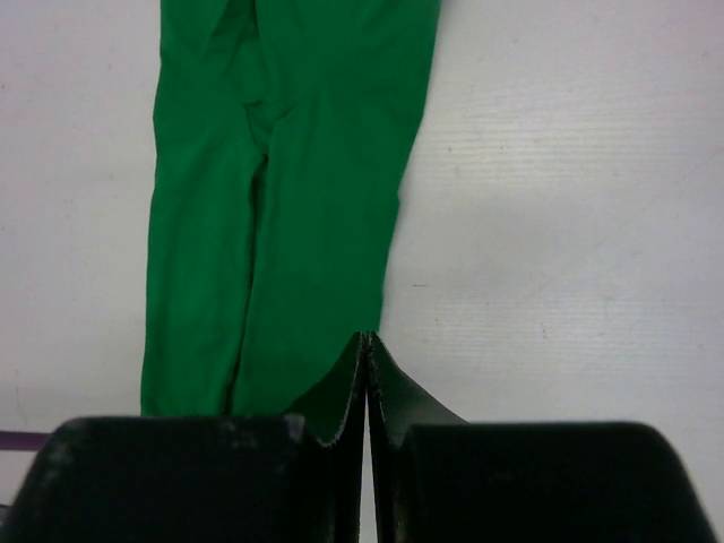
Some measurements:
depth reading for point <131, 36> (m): 0.358
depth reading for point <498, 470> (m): 0.032
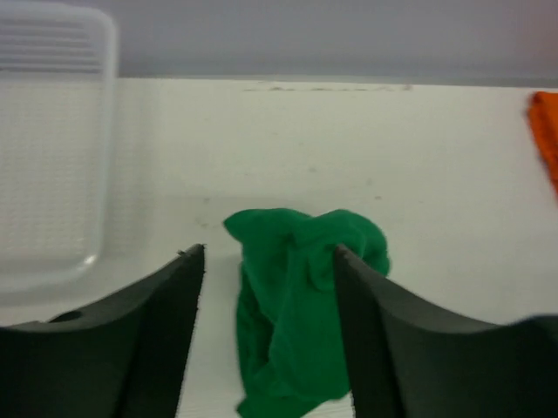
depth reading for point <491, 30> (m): 0.520
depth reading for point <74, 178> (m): 0.462
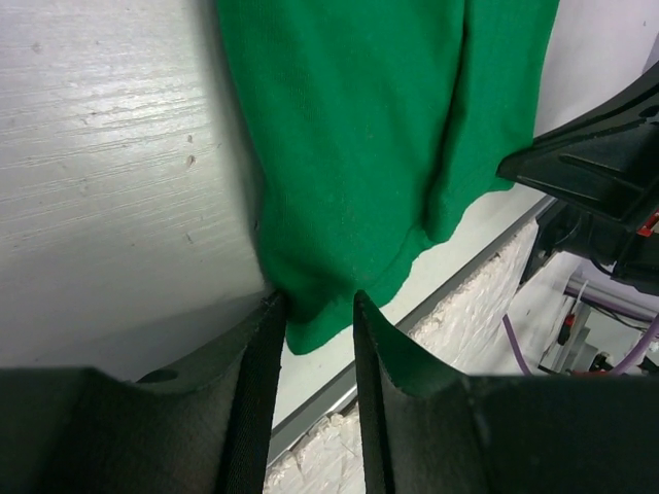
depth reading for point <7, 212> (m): 0.077
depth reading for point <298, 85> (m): 0.108
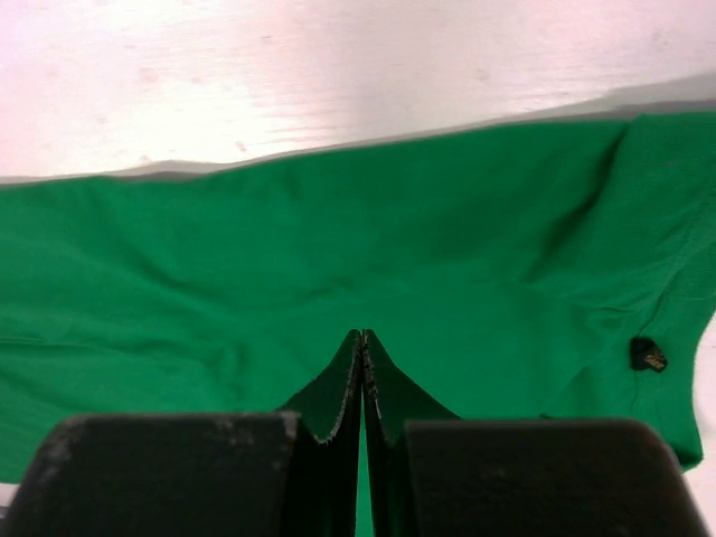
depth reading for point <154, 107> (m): 0.161
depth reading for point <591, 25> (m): 0.124
